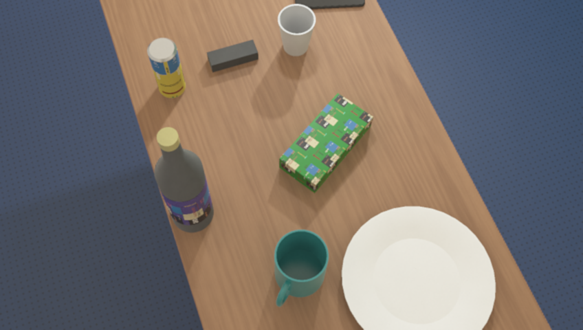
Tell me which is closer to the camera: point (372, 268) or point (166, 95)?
point (372, 268)

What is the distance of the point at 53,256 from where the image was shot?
2.025 metres

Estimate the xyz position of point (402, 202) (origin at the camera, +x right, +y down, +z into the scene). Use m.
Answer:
(0.204, 0.069, 1.208)

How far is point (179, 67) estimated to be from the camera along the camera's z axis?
48.25 inches

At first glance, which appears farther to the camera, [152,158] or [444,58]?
[444,58]

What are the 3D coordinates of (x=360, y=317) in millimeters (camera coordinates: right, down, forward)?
(116, 255, 1101)

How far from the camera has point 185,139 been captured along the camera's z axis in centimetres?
125.5

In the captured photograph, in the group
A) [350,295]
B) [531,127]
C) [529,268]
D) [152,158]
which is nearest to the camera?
[350,295]

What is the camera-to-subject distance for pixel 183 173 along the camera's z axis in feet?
3.234

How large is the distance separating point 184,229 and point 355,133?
35.8 centimetres

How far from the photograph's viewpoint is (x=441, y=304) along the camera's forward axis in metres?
1.126

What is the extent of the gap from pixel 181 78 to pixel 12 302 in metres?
1.106

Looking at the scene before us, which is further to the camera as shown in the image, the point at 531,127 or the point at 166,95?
the point at 531,127

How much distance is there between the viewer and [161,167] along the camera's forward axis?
986 mm

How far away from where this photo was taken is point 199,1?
139.3 cm

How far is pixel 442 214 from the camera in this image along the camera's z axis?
118.0 cm

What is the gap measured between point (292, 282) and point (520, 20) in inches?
69.82

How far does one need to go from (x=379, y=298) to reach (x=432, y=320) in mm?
95

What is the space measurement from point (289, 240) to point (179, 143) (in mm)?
282

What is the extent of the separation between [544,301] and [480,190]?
0.395 metres

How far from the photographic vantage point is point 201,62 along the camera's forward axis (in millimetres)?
1329

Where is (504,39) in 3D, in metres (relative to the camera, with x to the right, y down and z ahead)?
(0.779, -0.458, 2.396)

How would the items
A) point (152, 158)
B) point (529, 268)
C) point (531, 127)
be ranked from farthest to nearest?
point (531, 127), point (529, 268), point (152, 158)
